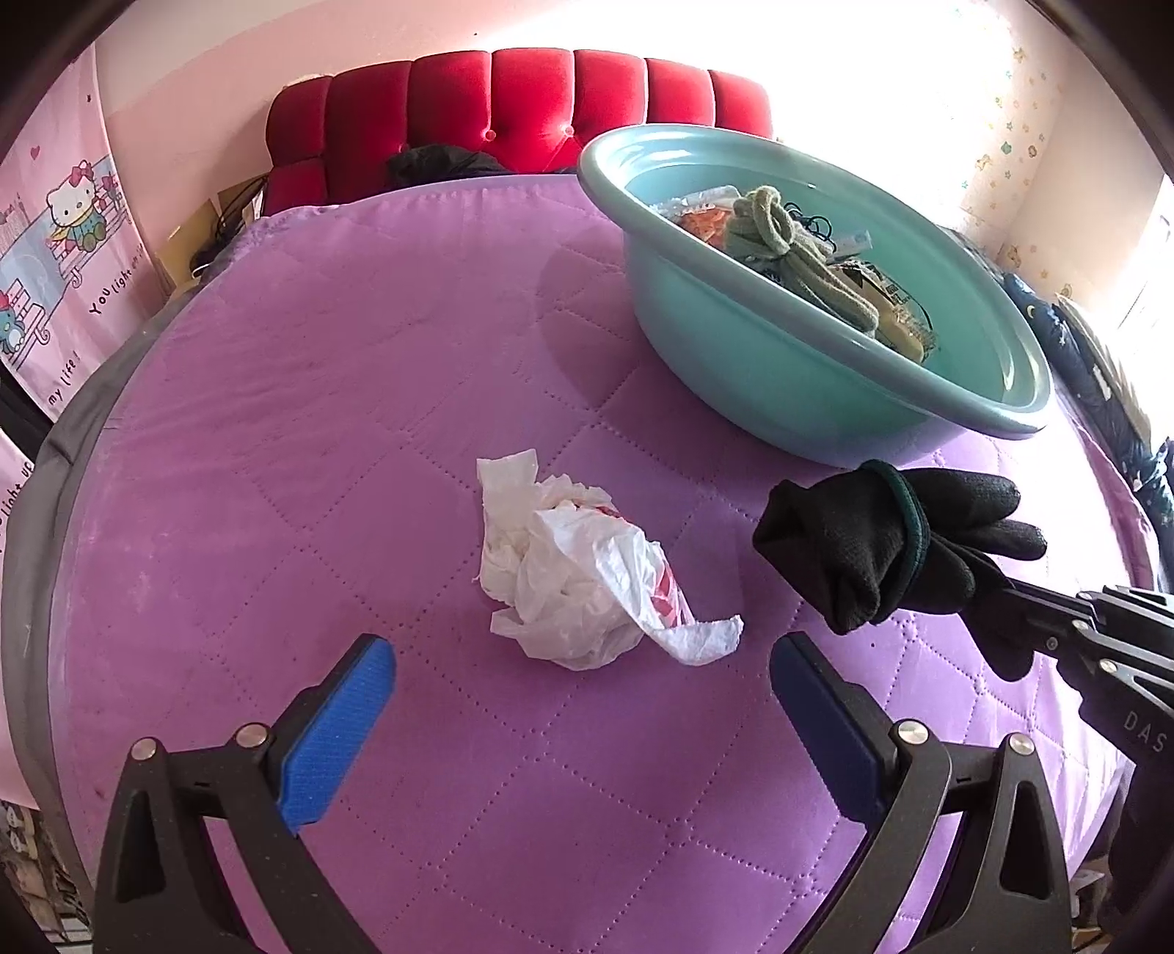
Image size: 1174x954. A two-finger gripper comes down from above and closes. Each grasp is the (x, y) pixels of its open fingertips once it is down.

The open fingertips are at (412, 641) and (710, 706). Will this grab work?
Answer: No

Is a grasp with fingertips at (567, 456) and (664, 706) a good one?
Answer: Yes

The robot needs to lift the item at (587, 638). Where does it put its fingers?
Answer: [[473, 572], [703, 572]]

